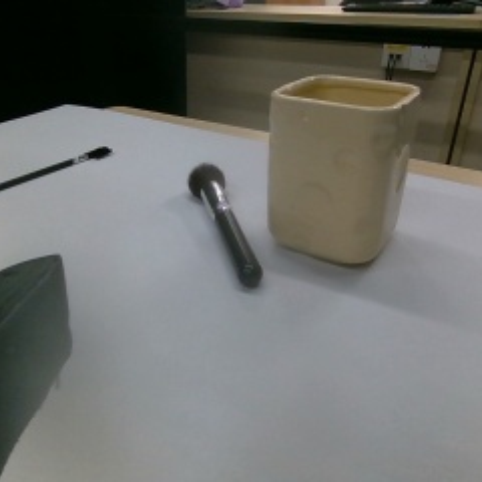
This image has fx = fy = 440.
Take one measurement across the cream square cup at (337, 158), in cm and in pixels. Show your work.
True size ≈ 13.1 cm
Edges: (327, 257), (347, 77)
Size in the image = √((347 - 327)² + (257 - 77)²) = 181 px
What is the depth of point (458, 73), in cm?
132.8
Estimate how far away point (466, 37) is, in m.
0.969
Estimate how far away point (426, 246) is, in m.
0.320
